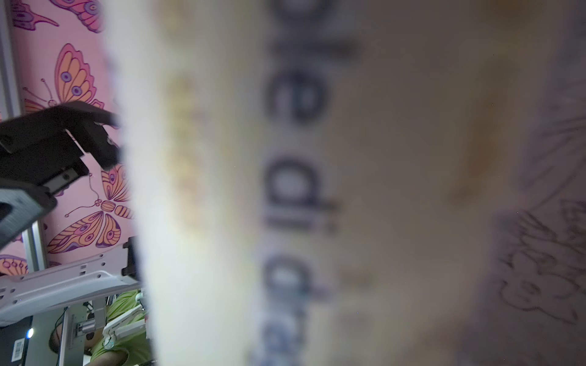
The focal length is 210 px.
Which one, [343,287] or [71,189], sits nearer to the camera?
[343,287]

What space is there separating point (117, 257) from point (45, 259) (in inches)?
16.47

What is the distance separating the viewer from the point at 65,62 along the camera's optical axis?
0.510m

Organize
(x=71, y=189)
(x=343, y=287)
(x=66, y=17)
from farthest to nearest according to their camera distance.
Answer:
1. (x=71, y=189)
2. (x=66, y=17)
3. (x=343, y=287)

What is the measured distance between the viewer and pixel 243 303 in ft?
0.129

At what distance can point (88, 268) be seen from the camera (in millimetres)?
360

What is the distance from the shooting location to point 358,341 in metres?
0.070

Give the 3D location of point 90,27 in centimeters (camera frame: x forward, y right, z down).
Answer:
(51.8, -49.9, -35.8)

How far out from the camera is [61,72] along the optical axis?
50.9cm

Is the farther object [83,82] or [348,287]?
[83,82]

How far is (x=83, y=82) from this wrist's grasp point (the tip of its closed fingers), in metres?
0.745

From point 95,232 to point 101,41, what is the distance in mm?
500

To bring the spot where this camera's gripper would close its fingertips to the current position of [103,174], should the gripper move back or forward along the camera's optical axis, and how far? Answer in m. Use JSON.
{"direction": "forward", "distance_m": 0.499}

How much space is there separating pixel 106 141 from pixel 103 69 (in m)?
0.525

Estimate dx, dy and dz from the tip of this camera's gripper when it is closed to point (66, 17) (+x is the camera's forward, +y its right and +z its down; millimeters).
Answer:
(399, -535, -414)

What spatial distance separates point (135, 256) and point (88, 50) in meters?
0.518

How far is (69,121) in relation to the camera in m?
0.182

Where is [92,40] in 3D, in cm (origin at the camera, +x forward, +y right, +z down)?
(52.5, -50.0, -33.1)

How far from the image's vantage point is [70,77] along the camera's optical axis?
0.519 metres

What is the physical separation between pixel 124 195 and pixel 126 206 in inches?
1.38

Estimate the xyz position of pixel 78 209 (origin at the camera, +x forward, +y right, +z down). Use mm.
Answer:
(584, -594, 79)

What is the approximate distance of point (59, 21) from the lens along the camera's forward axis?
1.608 feet

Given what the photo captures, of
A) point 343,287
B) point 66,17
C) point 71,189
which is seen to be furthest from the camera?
point 71,189

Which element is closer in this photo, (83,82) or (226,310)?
(226,310)

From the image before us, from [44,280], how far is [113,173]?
1.081ft

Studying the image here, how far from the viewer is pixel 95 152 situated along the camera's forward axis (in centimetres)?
19.9
